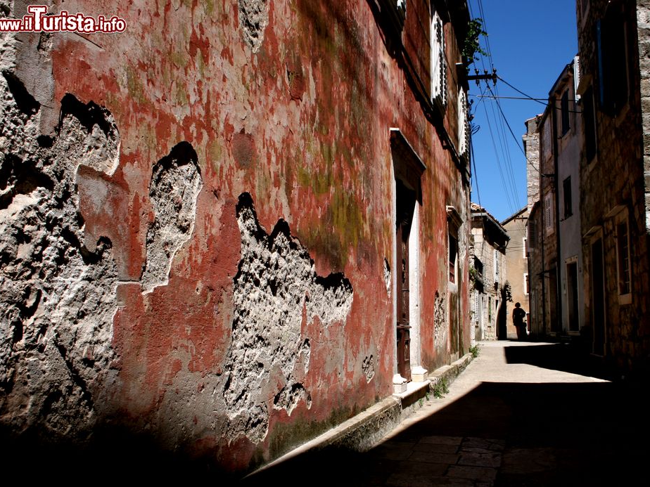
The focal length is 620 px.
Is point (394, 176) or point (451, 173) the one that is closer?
point (394, 176)

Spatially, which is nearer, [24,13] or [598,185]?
[24,13]

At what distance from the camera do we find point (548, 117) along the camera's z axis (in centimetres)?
2093

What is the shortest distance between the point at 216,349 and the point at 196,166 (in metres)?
0.76

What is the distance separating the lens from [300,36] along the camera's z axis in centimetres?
366

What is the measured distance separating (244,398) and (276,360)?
1.28ft

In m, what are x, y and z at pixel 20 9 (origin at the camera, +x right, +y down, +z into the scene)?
(-0.79, -0.61, 1.63)

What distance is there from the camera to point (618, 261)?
326 inches

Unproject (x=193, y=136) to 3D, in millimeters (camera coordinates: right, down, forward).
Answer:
(-516, -420, 2458)

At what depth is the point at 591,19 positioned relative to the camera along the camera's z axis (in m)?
9.87

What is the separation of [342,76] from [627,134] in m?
4.69

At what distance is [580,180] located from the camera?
1208cm

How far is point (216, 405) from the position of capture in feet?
8.56

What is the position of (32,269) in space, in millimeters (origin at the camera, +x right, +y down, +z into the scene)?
(-777, 69, 1664)

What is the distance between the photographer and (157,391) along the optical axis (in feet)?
7.21

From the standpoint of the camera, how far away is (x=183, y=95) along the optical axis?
2.40 metres

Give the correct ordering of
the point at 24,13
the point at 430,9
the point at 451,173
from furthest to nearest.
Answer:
the point at 451,173 → the point at 430,9 → the point at 24,13

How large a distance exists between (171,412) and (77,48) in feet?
4.19

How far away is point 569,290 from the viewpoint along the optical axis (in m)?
17.9

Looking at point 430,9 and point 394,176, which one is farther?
point 430,9

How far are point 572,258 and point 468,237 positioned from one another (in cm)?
558

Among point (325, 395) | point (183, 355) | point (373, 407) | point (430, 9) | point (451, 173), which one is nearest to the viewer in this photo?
point (183, 355)

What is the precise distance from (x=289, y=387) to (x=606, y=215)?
22.7ft
